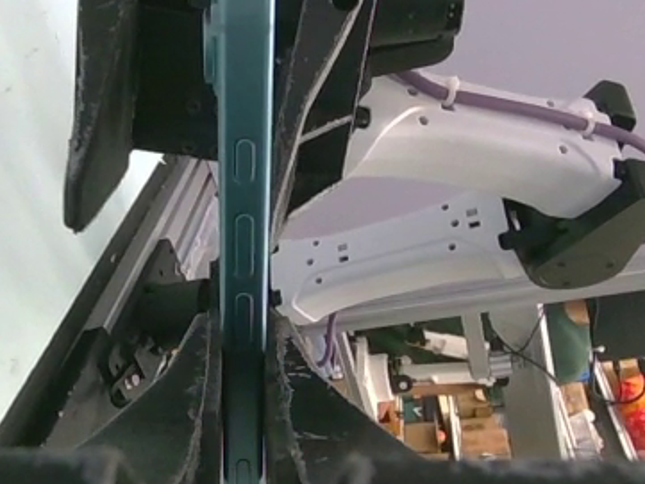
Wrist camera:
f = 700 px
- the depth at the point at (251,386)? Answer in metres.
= 0.121
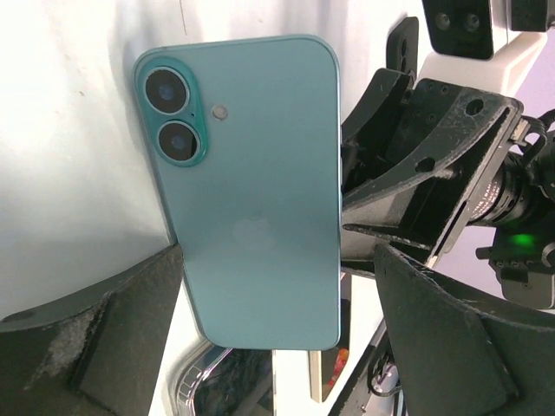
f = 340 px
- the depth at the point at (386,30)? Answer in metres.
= 0.325
